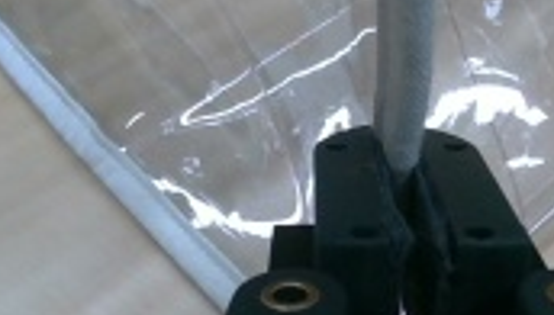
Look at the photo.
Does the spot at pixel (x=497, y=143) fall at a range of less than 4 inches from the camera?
no
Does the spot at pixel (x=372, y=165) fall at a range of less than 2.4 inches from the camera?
no
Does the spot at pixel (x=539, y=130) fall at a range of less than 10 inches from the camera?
yes
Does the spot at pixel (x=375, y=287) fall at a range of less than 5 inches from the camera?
yes
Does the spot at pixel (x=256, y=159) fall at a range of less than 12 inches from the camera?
yes
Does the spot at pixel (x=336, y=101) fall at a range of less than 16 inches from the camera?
yes
